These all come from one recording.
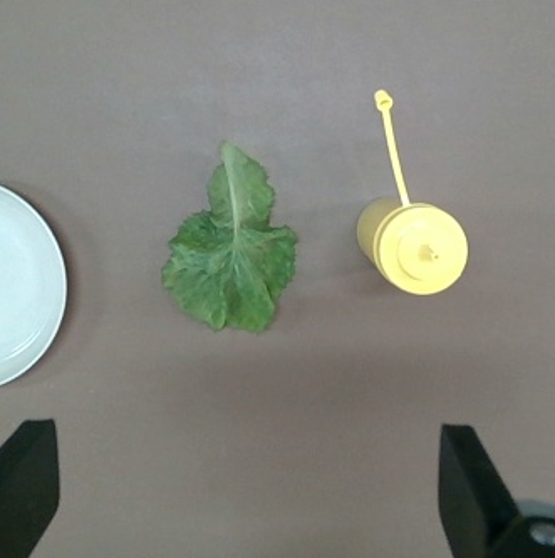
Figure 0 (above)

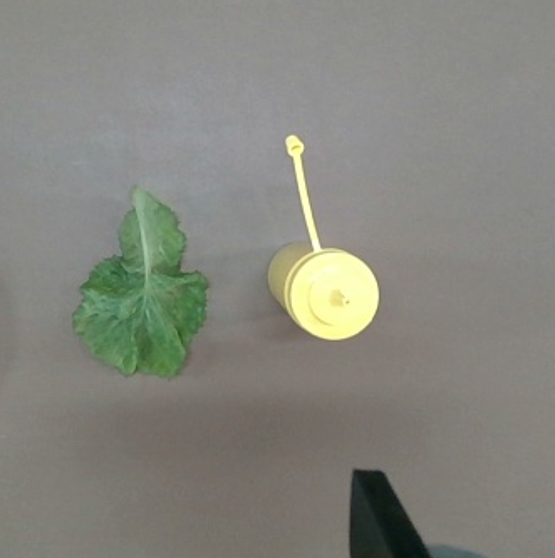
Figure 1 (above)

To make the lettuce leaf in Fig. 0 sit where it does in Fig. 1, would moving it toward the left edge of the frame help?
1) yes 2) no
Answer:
1)
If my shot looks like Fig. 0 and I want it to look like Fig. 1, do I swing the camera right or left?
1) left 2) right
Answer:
2)
